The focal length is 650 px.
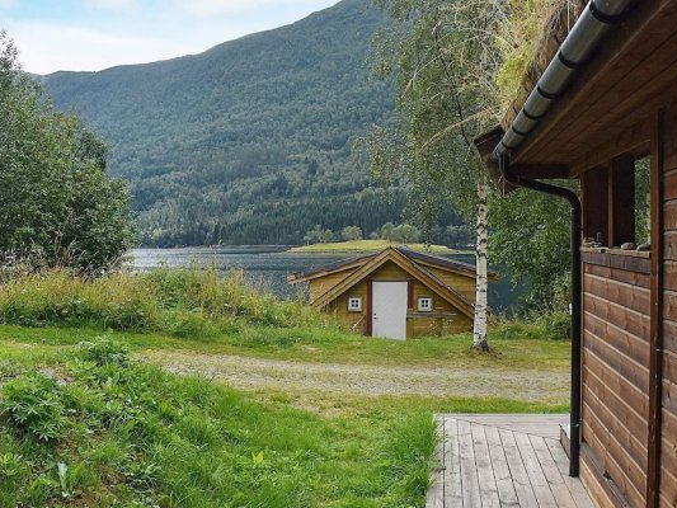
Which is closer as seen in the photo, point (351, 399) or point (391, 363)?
point (351, 399)

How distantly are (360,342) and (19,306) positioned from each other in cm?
616

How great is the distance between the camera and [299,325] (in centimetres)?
1428

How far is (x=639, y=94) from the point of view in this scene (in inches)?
96.8

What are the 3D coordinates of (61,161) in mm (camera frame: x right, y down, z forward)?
(-8710, -2897, 20424)

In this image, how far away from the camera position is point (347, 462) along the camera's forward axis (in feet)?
18.0

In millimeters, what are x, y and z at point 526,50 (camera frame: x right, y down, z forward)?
(932, -1011, 3193)

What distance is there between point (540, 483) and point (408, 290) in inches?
545

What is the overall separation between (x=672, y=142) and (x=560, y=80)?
622 millimetres

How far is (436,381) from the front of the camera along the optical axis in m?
9.68

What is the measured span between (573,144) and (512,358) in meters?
8.82

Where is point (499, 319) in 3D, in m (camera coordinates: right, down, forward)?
(4.27, 1.73, 17.03)

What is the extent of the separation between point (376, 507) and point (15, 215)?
57.0 feet

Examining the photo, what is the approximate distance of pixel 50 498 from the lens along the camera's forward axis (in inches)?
134

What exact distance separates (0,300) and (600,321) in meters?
9.82

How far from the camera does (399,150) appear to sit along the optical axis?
12.6 m

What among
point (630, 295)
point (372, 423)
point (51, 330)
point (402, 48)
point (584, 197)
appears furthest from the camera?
point (402, 48)

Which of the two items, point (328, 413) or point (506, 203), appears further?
point (506, 203)

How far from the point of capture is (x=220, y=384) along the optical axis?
24.8 ft

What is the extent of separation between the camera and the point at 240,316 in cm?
1355

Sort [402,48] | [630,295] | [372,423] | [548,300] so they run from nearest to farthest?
1. [630,295]
2. [372,423]
3. [402,48]
4. [548,300]

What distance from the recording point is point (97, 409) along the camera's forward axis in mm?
4581
